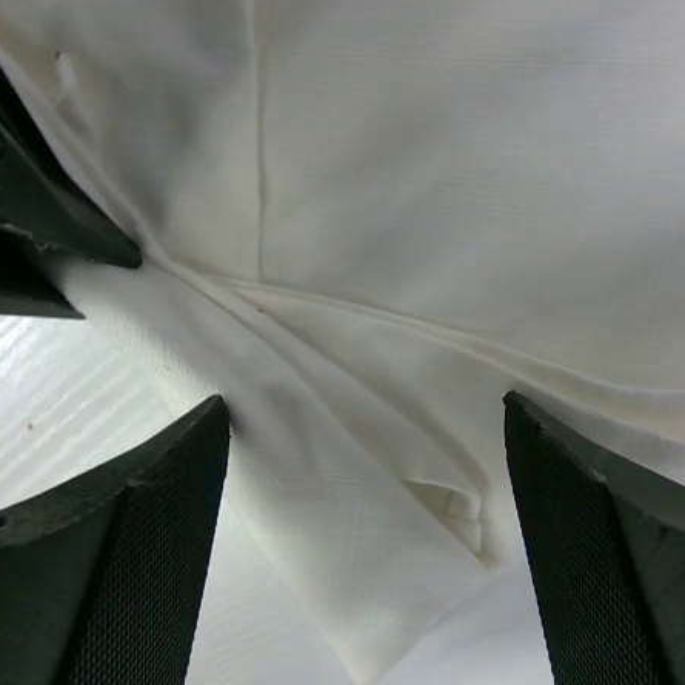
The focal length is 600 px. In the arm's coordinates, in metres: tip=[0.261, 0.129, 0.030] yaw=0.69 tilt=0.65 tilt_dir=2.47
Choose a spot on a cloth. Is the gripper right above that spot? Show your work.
Cloth: at (427, 180)
Where the gripper would land: (377, 376)
Error right in the picture ≈ 0.013 m
Error up in the picture ≈ 0.053 m
Picture right, in the arm's axes = (cos(yaw), sin(yaw)) = (cos(0.69), sin(0.69)) = (0.771, 0.637)
Picture up, in the arm's axes = (-sin(yaw), cos(yaw)) = (-0.637, 0.771)
Move = error right × picture right + error up × picture up = 0.013 × (0.771, 0.637) + 0.053 × (-0.637, 0.771) = (-0.024, 0.049) m
New position = tip + move = (0.261, 0.129) + (-0.024, 0.049) = (0.237, 0.178) m
Distance to move = √((-0.024)² + 0.049²) = 0.055 m
Lined up (within 0.02 m)? 0.055 ≥ 0.02, so no
